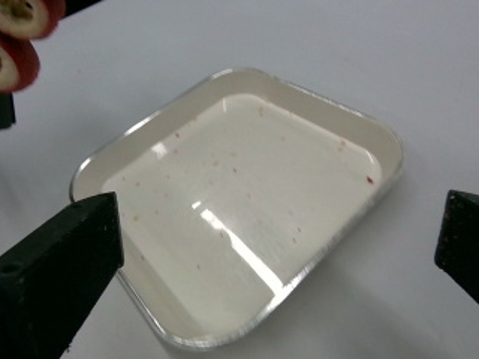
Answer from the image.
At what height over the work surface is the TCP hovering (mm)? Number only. 56
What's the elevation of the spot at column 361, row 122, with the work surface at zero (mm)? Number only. 16
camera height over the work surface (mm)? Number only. 146
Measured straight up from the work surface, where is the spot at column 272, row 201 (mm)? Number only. 0
